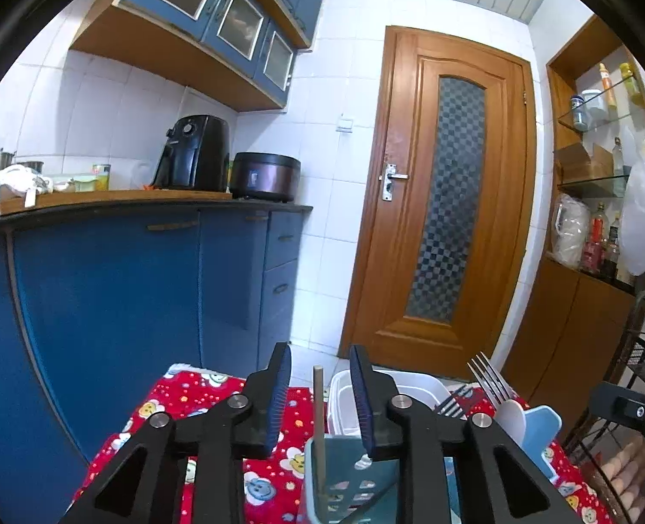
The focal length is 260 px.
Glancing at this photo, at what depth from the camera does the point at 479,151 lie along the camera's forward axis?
1.06 meters

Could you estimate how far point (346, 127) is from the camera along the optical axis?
4.003 ft

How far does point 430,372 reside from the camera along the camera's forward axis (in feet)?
4.21

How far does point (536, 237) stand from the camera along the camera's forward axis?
3.354ft

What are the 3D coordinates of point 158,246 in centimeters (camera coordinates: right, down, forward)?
(-34.2, -3.9, 47.8)

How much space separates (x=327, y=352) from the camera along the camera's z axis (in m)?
1.45

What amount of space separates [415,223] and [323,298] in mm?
615

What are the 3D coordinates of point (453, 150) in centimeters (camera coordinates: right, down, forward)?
(63.1, -55.0, 109.7)

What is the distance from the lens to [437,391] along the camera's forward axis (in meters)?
0.25

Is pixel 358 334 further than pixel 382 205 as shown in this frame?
Yes

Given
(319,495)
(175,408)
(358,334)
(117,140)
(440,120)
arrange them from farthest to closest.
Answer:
1. (358,334)
2. (440,120)
3. (117,140)
4. (175,408)
5. (319,495)

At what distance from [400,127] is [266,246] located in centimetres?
84.8

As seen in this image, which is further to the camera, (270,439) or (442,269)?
(442,269)

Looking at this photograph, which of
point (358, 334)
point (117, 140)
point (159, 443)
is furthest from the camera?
point (358, 334)

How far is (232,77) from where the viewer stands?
2.842 feet

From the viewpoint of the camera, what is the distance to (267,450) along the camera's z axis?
61 millimetres

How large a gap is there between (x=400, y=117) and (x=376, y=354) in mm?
1232

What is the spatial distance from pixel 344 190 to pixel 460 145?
63.6 cm

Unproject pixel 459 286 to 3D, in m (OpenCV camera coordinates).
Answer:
(0.683, 0.111, 1.198)

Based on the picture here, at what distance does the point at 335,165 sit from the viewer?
1272 millimetres

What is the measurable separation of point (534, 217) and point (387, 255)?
32.54 inches

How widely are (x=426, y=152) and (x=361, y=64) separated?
0.61m

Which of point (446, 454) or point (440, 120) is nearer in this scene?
point (446, 454)
